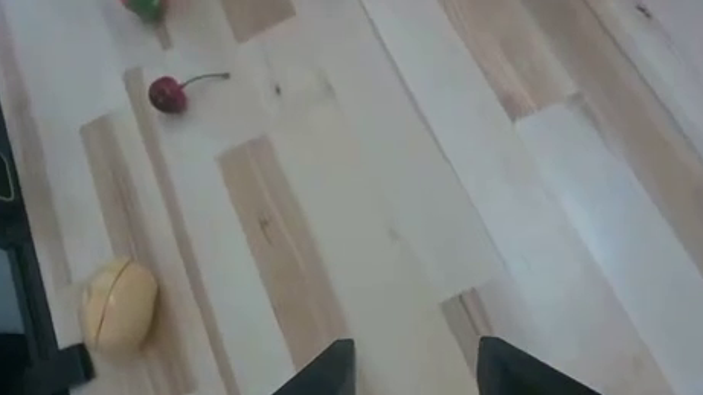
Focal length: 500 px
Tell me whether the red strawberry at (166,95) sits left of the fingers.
Yes
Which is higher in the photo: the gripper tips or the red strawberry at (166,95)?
The red strawberry at (166,95)
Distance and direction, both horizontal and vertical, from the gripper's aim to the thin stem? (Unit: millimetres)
113 left, 63 up
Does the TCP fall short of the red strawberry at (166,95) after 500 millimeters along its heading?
No
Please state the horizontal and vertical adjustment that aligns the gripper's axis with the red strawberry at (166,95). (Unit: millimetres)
147 left, 51 up
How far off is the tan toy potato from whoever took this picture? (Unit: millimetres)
279
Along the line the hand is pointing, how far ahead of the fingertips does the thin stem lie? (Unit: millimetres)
273
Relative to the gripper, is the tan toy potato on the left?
Yes
